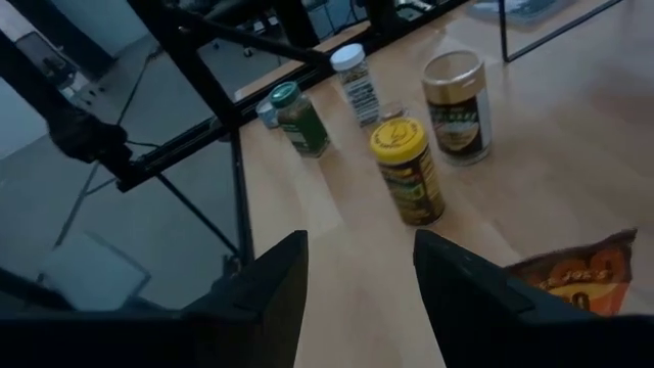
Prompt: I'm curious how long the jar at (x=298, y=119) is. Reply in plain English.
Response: 11.4 cm end to end.

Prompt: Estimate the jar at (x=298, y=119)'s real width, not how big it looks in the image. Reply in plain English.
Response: I'd put it at 5.1 cm.

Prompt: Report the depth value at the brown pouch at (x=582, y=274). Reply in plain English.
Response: Approximately 16.8 cm.

